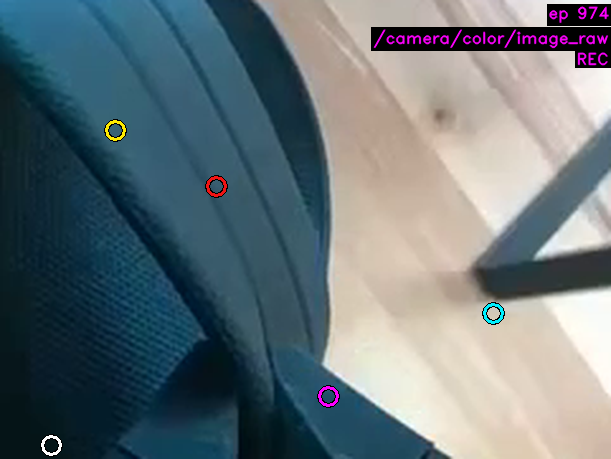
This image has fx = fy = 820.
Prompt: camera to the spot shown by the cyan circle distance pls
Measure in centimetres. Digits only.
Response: 23.2

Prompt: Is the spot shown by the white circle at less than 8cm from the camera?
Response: no

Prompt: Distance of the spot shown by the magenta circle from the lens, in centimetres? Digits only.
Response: 8.9

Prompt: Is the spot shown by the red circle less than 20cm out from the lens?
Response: yes

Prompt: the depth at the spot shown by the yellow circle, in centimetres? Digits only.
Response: 9.5

